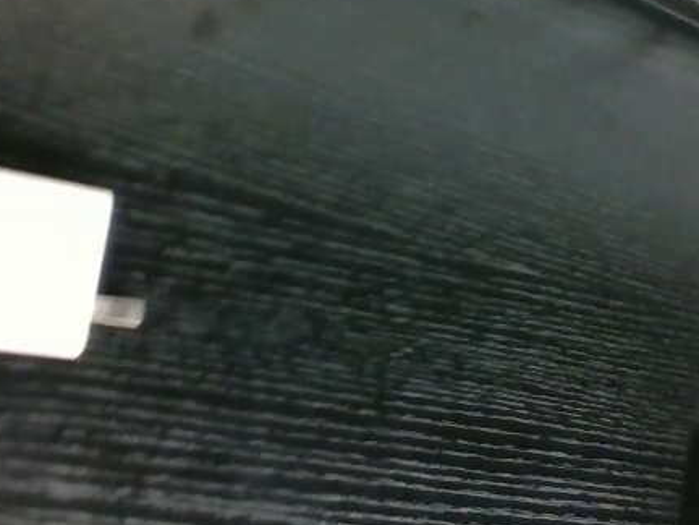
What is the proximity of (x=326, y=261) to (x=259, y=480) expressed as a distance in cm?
7.9

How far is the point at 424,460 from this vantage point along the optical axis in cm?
36.3

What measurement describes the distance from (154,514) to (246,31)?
0.554 ft

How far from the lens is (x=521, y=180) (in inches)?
15.93

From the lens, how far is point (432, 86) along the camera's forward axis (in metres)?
0.383

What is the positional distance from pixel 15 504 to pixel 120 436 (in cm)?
3.6

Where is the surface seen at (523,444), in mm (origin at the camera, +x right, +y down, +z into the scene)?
(68, 71, 382)

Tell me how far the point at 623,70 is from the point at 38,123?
24.6cm

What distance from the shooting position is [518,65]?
0.407 m

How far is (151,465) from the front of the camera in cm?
32.1

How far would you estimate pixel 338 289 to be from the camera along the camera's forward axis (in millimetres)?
354

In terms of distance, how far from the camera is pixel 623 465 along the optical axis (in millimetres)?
404

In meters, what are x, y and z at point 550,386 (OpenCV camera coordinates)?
(0.081, 0.050, 0.392)

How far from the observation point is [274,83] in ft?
1.160

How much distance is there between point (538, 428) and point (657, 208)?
11.9 cm

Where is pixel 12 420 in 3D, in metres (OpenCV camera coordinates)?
(-0.102, 0.048, 0.304)

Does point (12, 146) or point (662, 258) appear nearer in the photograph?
point (12, 146)

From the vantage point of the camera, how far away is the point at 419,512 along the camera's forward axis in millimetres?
360

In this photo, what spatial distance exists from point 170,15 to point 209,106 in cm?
3.3
